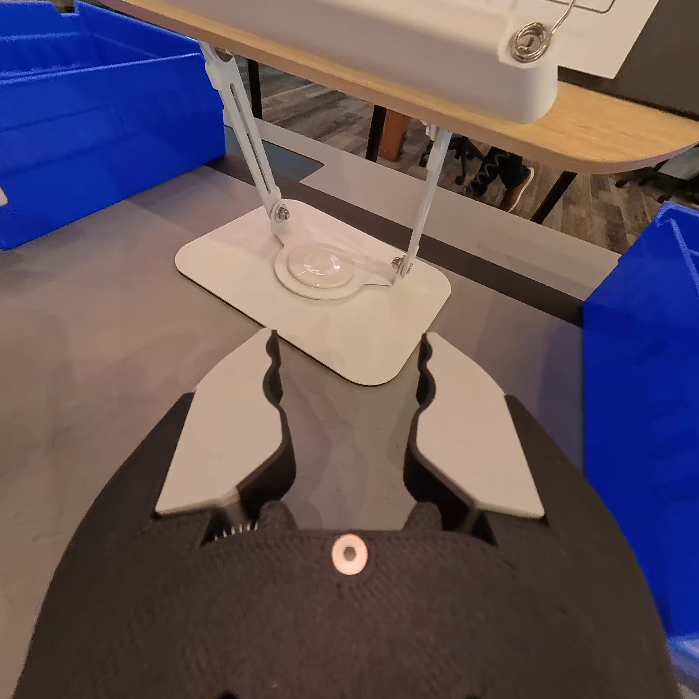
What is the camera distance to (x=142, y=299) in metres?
0.233

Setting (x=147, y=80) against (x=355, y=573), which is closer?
(x=355, y=573)

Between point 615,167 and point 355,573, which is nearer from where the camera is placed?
point 355,573

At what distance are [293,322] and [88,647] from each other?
20.5 cm

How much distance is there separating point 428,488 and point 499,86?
135 mm

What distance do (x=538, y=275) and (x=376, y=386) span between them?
25.4cm

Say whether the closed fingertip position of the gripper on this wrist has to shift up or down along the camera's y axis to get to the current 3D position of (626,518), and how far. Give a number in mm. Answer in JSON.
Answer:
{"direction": "down", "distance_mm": 95}

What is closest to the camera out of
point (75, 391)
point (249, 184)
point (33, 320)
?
point (75, 391)

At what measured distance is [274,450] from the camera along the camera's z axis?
0.072m

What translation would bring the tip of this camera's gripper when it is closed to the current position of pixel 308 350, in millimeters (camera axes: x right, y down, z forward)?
(-32, 9, 78)

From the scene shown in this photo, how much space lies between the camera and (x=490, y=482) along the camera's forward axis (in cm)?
6.6

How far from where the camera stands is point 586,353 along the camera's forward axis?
0.258m

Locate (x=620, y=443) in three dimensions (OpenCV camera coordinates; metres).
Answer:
(0.163, 0.057, 0.177)

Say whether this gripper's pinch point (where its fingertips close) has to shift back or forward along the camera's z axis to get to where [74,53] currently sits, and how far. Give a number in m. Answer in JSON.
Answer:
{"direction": "forward", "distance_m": 0.213}

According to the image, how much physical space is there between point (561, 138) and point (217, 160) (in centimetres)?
40.8

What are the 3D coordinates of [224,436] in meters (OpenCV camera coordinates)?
(-0.033, 0.023, 0.076)

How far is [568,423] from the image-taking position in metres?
0.222

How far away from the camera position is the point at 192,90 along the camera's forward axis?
0.306 metres

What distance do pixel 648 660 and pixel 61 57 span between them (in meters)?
0.632

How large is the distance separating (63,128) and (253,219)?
0.152m

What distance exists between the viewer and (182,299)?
0.239 metres

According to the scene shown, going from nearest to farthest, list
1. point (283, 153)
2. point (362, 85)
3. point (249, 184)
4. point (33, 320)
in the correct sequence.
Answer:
point (362, 85)
point (33, 320)
point (249, 184)
point (283, 153)

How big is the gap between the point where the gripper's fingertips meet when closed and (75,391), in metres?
0.179

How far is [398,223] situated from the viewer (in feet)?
1.173

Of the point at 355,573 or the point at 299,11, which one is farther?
the point at 299,11

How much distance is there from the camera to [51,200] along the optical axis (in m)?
0.249

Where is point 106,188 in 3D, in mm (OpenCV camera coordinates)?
(-235, -156, 284)
